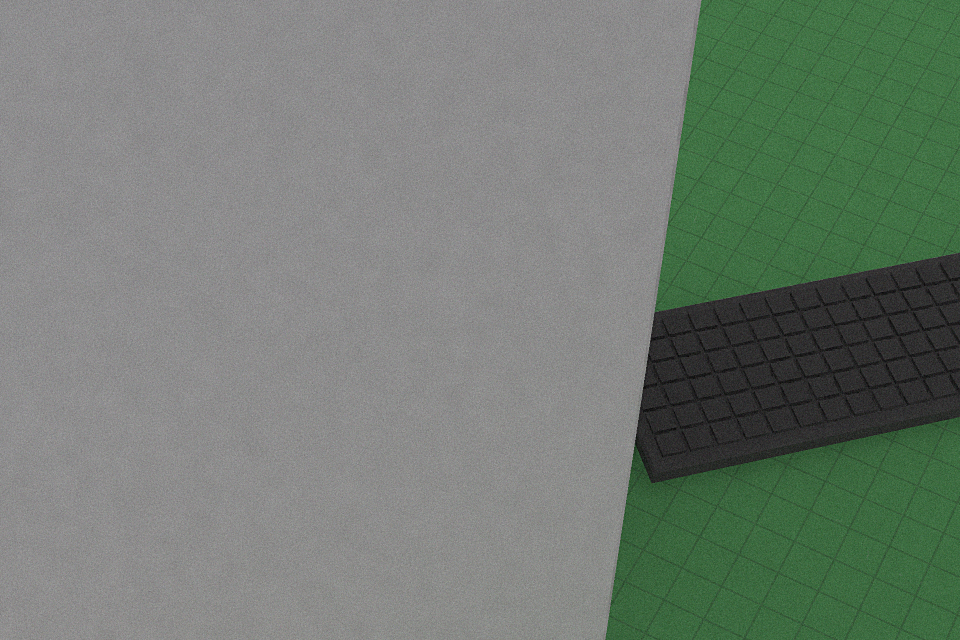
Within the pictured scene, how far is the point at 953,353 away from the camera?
1.126m

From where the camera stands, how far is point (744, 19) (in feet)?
4.535

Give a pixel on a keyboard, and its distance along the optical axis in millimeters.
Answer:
(801, 367), 1115 millimeters

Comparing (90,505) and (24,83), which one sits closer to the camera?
(24,83)

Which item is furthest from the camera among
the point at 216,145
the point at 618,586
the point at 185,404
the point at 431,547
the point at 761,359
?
the point at 761,359

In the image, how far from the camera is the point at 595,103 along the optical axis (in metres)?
0.497

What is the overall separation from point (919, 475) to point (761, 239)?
224 mm

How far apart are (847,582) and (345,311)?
0.583 meters

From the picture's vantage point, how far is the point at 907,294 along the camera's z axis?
116.1 centimetres

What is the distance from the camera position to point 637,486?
1.070 m

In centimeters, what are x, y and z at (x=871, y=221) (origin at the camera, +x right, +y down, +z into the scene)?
(28.9, -7.3, 123.1)

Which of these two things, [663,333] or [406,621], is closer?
[406,621]

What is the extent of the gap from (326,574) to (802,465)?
0.513 meters

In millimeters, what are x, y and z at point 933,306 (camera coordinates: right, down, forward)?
(315, -9, 1158)

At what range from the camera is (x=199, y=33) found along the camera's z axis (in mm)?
438

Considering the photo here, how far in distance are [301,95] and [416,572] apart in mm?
259

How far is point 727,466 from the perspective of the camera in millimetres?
1078

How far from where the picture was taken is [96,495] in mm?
571
